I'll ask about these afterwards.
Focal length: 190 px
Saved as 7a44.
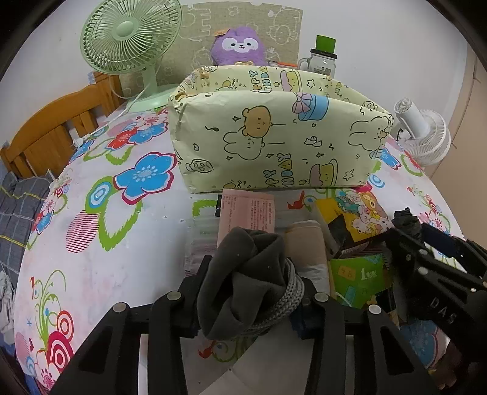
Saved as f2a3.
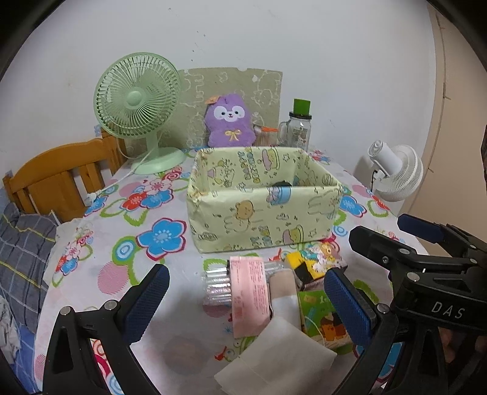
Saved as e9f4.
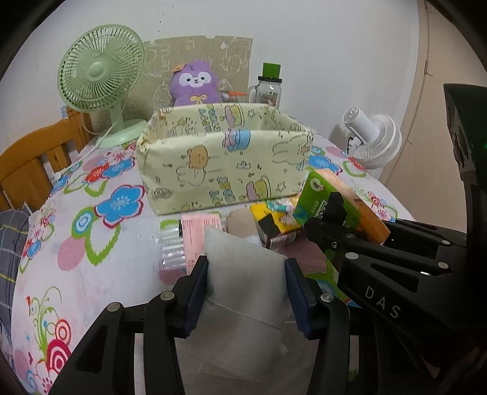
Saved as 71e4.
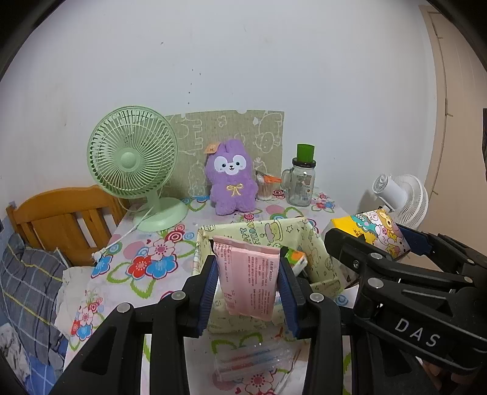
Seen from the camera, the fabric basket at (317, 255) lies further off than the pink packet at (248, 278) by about 168 mm.
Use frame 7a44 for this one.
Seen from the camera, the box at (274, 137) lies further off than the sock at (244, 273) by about 51 mm.
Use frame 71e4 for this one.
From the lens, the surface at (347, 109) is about 554 mm away.
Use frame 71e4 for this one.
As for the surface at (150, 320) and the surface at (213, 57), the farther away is the surface at (213, 57).
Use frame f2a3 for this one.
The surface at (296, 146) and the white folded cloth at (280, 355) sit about 540 mm from each other.
